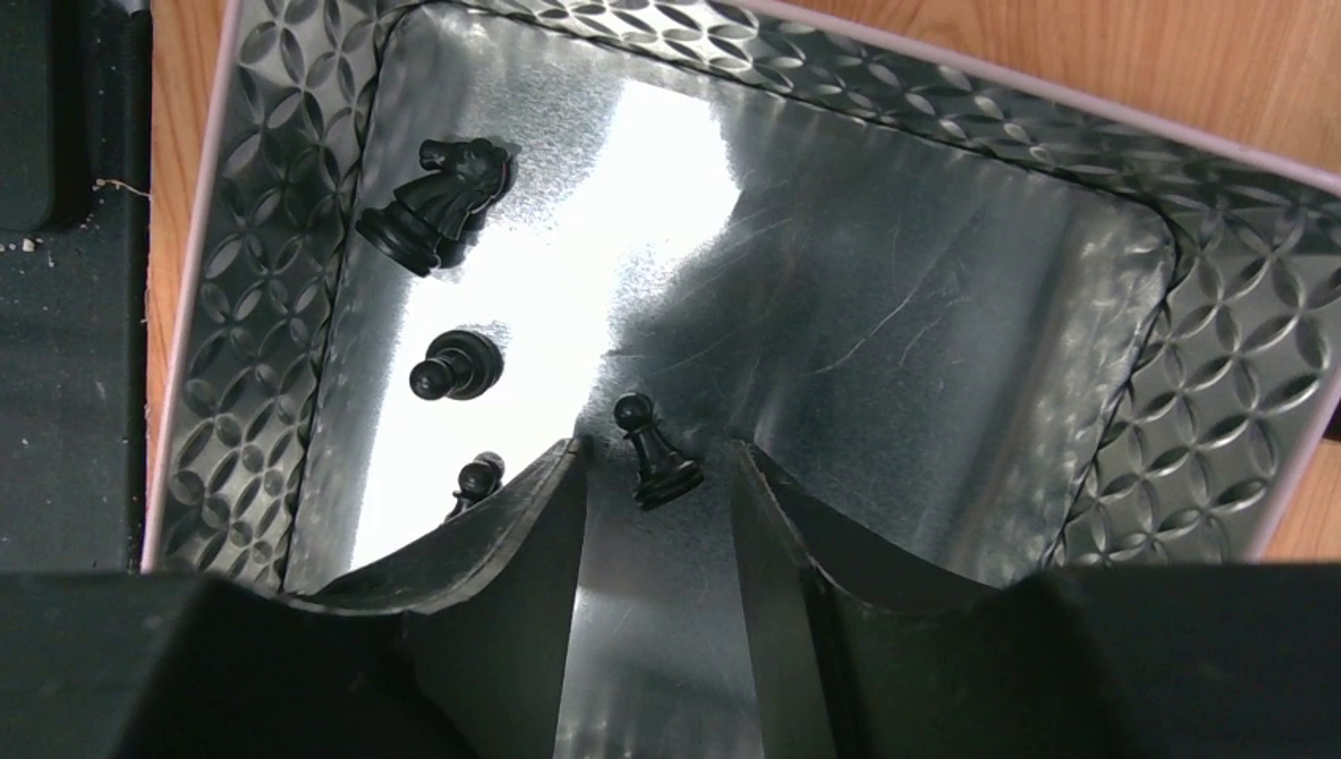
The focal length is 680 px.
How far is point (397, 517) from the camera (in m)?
0.162
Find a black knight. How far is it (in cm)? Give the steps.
Location: (430, 198)
Opposite edges: (395, 260), (478, 138)
Apparent size = √((478 - 395)² + (260 - 138)²) = 148 px
True size ≈ 3.0 cm
Depth = focal length × true size / apparent size = 680 × 3.0 / 148 = 13.8 cm
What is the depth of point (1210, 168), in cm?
10.3
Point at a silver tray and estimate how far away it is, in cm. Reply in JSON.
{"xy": [1235, 364], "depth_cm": 11.3}
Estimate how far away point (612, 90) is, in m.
0.140
